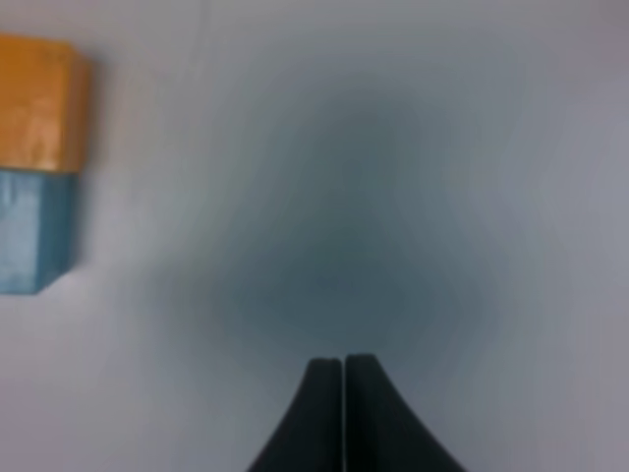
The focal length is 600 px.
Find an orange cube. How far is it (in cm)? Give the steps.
Location: (38, 103)
Opposite edges: (40, 170), (45, 41)
Size in pixels = sqrt((45 - 40)**2 + (170 - 41)**2) = 129 px
Real size ~ 4.0 cm
Distance = focal length * real size / size in pixels = 600 * 4.0 / 129 = 18.6 cm
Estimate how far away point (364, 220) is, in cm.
24.4
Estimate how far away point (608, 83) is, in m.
0.258
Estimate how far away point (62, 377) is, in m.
0.230
